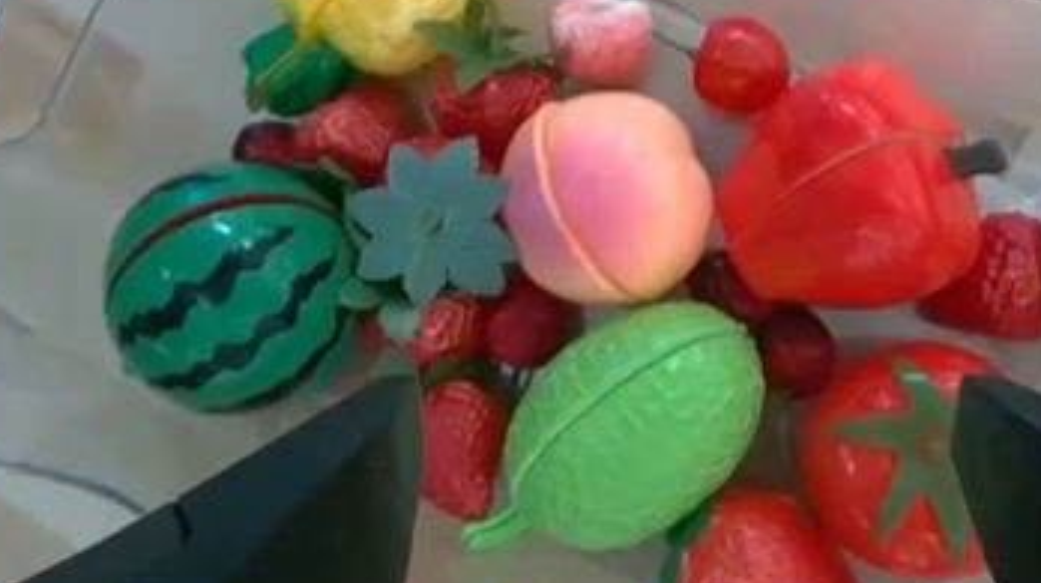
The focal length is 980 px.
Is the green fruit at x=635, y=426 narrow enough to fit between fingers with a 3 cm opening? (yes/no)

no

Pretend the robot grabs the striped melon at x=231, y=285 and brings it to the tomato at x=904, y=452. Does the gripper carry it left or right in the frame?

right

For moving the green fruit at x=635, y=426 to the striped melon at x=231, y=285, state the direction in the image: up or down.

up

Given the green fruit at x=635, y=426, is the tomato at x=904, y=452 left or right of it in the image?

right

